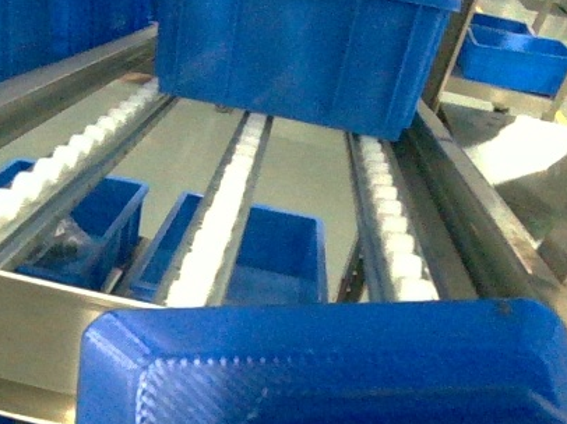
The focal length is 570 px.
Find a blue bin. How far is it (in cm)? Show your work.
Position in the image: (309, 21)
Edge pixels: (160, 14), (443, 29)
Span in pixels = sqrt((443 - 160)**2 + (29 - 14)**2) = 283 px
Physical span ~ 31.8 cm
Distance = focal length * physical span / span in pixels = 570 * 31.8 / 283 = 64.0 cm
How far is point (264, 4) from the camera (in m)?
0.631
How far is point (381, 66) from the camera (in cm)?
63.8
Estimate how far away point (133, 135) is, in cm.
61.5
